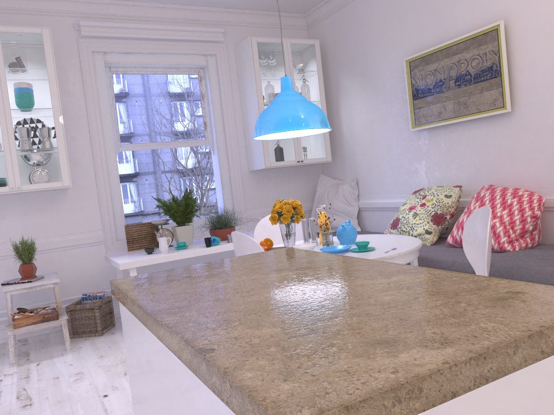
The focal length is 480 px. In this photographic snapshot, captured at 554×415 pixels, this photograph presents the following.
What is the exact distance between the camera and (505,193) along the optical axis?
10.6 ft

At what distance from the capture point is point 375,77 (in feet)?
15.1

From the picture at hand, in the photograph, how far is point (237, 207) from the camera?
201 inches

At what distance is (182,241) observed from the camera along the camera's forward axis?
423 cm

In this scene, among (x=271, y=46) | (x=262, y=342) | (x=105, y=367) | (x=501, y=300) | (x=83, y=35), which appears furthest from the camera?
(x=271, y=46)

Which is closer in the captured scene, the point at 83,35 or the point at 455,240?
the point at 455,240

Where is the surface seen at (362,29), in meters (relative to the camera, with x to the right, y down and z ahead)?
(0.83, -1.73, 4.68)

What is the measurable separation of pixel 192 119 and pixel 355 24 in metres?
1.91

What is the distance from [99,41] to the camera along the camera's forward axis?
4446 mm

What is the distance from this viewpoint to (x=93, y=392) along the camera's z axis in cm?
277

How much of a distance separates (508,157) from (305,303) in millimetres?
3007

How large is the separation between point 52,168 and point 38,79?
28.6 inches

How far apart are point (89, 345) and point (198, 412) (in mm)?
3276

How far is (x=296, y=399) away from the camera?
1.85ft

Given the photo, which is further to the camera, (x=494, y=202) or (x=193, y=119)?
(x=193, y=119)

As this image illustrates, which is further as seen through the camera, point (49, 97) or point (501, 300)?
point (49, 97)

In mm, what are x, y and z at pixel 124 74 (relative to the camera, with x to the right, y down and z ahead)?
(-1493, -1302, 4705)

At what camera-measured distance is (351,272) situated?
125 centimetres

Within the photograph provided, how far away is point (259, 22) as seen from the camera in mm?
5215

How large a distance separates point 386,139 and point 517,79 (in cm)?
142

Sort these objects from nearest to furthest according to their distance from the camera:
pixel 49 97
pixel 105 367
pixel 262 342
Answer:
pixel 262 342
pixel 105 367
pixel 49 97

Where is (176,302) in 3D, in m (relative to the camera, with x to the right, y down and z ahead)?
(-0.24, 0.22, 1.12)

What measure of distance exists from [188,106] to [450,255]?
3092mm
